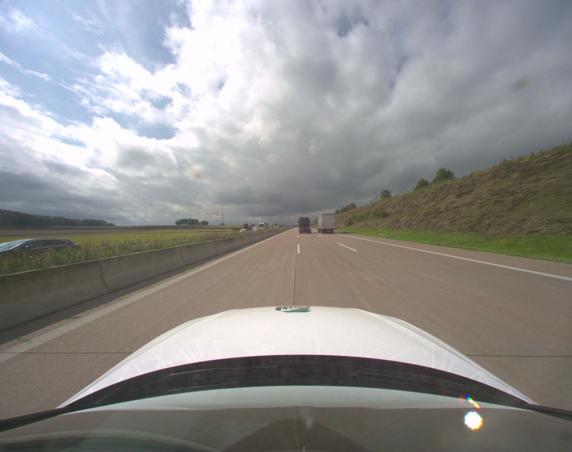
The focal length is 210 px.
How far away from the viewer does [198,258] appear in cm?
983

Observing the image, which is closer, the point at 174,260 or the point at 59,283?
the point at 59,283

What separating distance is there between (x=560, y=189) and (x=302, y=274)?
22367 millimetres

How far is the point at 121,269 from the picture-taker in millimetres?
5701

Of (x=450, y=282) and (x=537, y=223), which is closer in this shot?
(x=450, y=282)

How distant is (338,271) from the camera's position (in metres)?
7.13

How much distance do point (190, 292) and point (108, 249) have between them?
3.10 meters

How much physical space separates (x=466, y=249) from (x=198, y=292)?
49.3 feet

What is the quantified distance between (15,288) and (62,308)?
756 millimetres

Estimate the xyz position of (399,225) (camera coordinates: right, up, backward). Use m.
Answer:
(17.28, -0.15, -33.83)

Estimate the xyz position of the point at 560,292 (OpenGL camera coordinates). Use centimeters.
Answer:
(595, -146, -470)

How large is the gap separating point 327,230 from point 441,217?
19.1 metres

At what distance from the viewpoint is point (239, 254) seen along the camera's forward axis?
11899 mm

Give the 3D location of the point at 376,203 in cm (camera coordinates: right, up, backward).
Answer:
(2917, 723, -7256)

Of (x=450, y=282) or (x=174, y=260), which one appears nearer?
(x=450, y=282)

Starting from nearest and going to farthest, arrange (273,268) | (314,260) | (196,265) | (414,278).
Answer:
1. (414,278)
2. (273,268)
3. (196,265)
4. (314,260)

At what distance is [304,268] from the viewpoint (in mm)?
7669

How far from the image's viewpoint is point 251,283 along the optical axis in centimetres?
579

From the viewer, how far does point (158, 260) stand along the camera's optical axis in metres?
7.25

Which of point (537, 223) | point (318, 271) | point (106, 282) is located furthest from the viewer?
point (537, 223)

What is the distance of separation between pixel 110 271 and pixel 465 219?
27.6 m

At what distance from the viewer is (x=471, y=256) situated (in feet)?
33.1

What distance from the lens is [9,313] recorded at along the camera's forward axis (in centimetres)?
343
